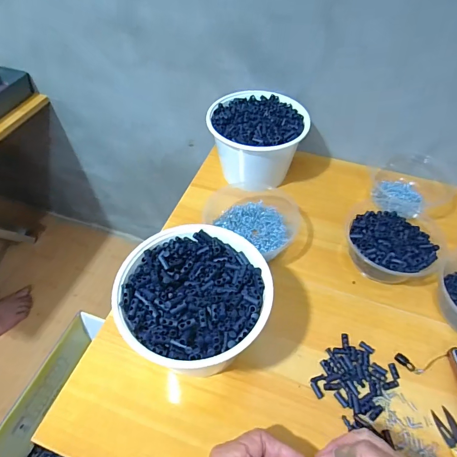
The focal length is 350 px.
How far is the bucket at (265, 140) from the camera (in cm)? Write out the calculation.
Opposite edges: (206, 124), (311, 124)
Physical size ~ 18.9 cm
Size in the image = 311 - 206 = 105 px
Distance = focal length * physical size / size in the image = 350 * 18.9 / 105 = 63.0 cm
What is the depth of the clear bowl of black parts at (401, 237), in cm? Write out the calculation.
Opposite edges: (347, 242), (444, 242)
Physical size ~ 14.3 cm
Size in the image = 444 - 347 = 97 px
Distance = focal length * physical size / size in the image = 350 * 14.3 / 97 = 51.6 cm
